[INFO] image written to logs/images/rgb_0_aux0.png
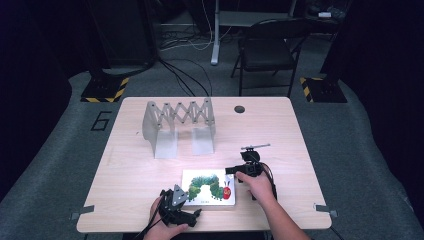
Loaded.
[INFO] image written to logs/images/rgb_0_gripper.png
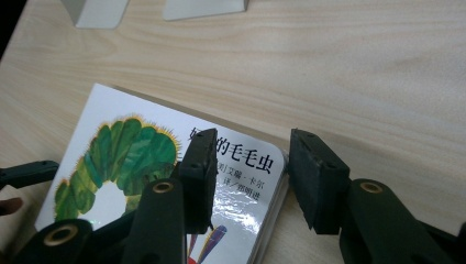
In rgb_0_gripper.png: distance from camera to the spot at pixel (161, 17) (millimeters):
206
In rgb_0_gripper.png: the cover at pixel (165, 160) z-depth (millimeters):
153
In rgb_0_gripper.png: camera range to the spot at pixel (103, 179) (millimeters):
179
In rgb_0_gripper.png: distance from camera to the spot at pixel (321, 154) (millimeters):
76
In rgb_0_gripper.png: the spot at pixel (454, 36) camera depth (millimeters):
104
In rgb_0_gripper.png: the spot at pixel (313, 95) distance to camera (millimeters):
127
